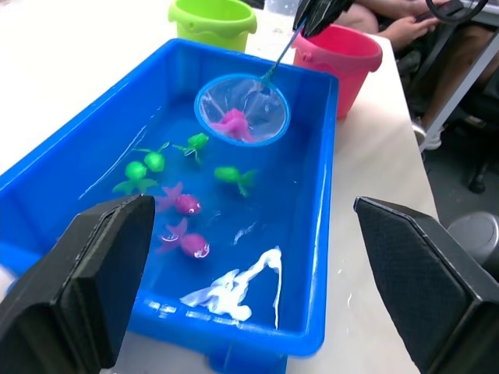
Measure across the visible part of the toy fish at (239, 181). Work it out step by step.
Real span ≈ 3.3 cm
Opposite edges: (217, 178), (253, 183)
Apparent span = √((253 − 217)² + (183 − 178)²) = 36 px
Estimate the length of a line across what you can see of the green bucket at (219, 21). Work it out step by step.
Real span ≈ 10.9 cm
Opposite edges: (168, 11), (256, 29)
Apparent span = √((256 − 168)² + (29 − 11)²) = 90 px
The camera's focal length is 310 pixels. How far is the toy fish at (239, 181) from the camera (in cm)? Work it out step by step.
Distance from the camera = focal length × real span ÷ apparent span = 310 × 3.3 ÷ 36 = 28.4 cm
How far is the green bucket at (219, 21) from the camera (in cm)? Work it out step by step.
Distance from the camera = focal length × real span ÷ apparent span = 310 × 10.9 ÷ 90 = 37.5 cm
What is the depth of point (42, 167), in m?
0.187
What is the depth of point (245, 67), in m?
0.343
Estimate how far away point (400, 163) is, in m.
0.379
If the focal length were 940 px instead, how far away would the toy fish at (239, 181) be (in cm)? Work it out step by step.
Distance from the camera = focal length × real span ÷ apparent span = 940 × 3.3 ÷ 36 = 86.2 cm
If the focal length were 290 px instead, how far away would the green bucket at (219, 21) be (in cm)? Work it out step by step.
Distance from the camera = focal length × real span ÷ apparent span = 290 × 10.9 ÷ 90 = 35.1 cm
